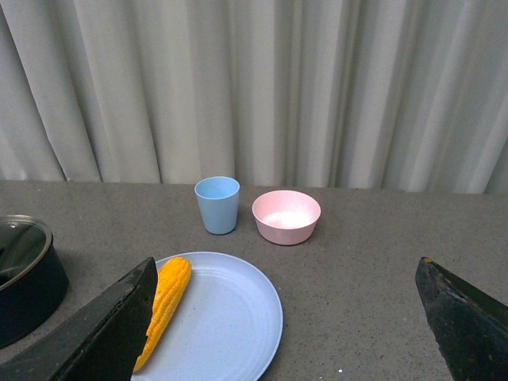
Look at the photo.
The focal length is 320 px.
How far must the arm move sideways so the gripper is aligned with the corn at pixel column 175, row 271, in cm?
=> left: 11.6
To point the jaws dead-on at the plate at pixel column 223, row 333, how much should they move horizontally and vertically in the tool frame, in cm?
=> left: 4.7, down: 27.5
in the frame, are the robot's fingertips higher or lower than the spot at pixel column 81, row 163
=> lower
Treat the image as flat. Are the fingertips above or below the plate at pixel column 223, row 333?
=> above
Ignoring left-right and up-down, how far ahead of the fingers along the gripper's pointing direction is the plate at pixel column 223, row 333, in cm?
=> 17.5
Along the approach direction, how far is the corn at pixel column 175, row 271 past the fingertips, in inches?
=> 9.6
